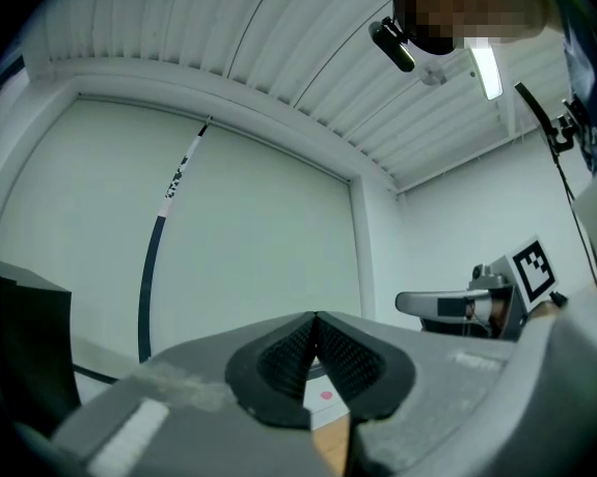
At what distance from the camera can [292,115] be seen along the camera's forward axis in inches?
49.61

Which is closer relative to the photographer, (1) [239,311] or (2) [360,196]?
(1) [239,311]

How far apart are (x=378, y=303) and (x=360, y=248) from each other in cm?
57.3

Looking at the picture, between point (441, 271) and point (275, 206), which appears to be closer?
point (275, 206)

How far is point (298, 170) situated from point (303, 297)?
118.6cm

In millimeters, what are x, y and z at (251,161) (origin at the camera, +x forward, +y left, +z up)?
(1262, 420, 678)

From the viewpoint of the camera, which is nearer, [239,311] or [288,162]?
[239,311]

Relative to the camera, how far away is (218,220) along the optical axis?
104.0cm

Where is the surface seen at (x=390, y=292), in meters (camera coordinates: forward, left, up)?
(1.453, -0.965, -0.590)

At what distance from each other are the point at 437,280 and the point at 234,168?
2.598m

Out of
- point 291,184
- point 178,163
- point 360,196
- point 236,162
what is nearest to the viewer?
point 178,163

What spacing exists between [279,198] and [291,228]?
280 millimetres

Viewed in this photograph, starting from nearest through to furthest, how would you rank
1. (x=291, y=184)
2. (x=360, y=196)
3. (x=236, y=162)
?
1. (x=236, y=162)
2. (x=291, y=184)
3. (x=360, y=196)

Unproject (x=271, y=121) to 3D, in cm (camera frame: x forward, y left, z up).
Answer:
(119.4, 25.8, 105.1)

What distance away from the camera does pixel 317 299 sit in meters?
1.247

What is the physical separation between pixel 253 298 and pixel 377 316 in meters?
1.110

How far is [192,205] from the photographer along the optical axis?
96.9 centimetres

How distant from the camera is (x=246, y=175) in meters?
1.211

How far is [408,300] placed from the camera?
0.528 ft

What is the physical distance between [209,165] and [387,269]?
1.949 metres

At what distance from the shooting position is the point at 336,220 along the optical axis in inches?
61.52

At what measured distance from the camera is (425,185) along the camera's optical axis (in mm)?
1864

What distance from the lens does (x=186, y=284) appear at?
86.5 cm
